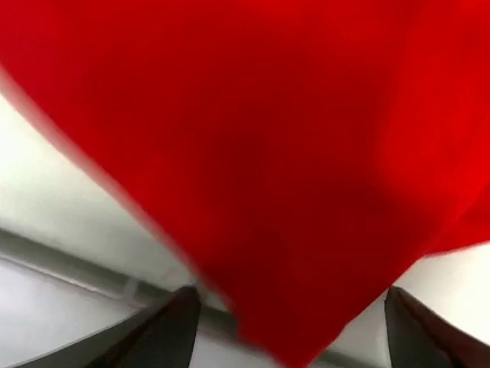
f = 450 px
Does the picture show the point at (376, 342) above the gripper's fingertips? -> no
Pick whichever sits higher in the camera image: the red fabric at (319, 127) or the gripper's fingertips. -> the red fabric at (319, 127)
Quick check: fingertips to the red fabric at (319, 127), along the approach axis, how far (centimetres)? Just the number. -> 1.6
